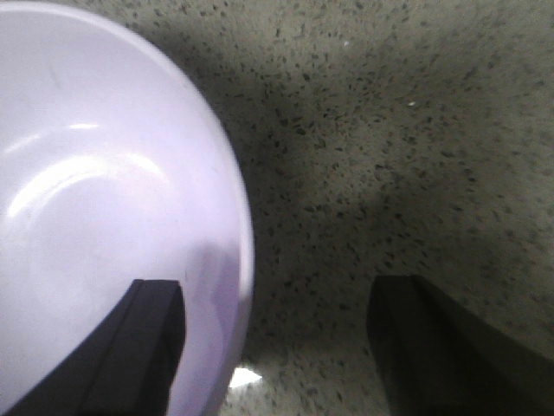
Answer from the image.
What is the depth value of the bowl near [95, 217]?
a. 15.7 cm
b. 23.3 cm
a

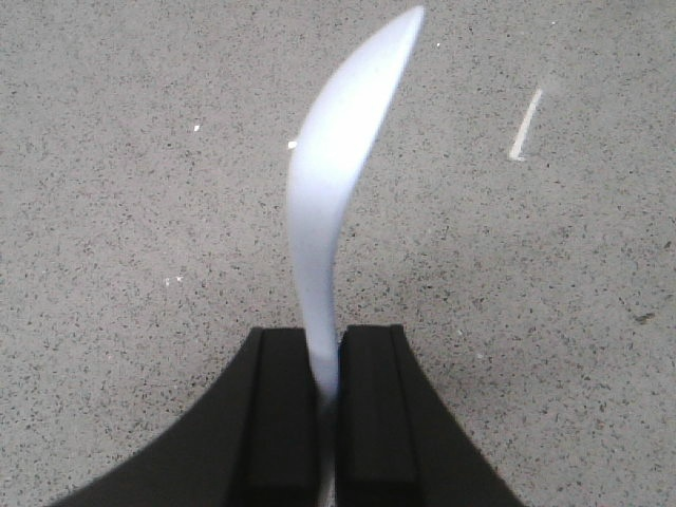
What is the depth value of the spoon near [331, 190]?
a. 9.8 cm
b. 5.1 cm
a

